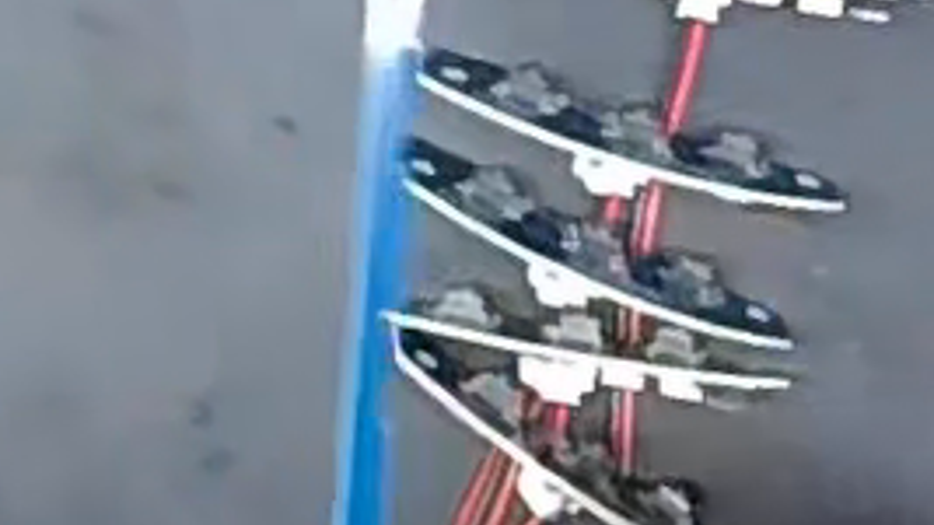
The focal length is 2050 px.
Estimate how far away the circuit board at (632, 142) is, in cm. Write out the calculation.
Opposite edges: (417, 75), (842, 212)
Physical size ≈ 6.6 cm
Apparent size = √((842 - 417)² + (212 - 75)²) = 447 px
Depth = focal length × physical size / apparent size = 2050 × 6.6 / 447 = 30.3 cm
